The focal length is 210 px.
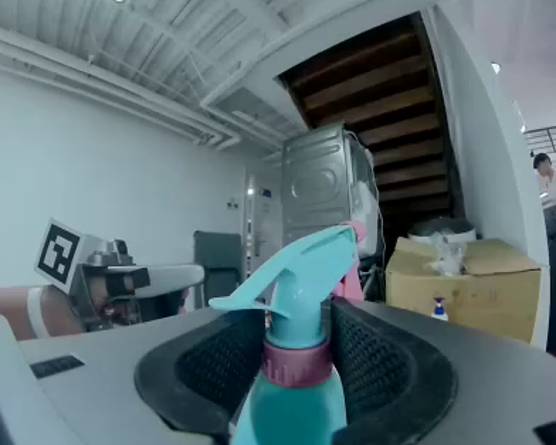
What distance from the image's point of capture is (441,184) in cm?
191.6

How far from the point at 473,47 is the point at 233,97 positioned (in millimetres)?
2217

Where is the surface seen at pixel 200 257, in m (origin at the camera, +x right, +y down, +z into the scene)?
(-0.817, 0.376, 2.263)

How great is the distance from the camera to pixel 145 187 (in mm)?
2055

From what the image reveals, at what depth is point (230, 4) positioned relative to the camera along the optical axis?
3.502 feet

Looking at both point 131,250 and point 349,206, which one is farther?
point 131,250

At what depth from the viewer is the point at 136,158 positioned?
1989 millimetres

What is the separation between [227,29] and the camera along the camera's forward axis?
1.283 meters

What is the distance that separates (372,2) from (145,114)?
2.256 metres

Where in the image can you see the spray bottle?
[287,437]

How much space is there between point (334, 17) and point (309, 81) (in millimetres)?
652

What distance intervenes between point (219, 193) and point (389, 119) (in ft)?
7.030

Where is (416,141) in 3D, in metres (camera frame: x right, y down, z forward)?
(1.359, -0.780, 1.744)

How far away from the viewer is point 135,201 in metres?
1.983

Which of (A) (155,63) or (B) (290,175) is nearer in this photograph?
(B) (290,175)

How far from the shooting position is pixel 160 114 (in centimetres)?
203.2

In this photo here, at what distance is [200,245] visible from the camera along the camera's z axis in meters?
2.281

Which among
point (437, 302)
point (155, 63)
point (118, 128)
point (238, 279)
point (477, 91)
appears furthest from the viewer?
point (238, 279)
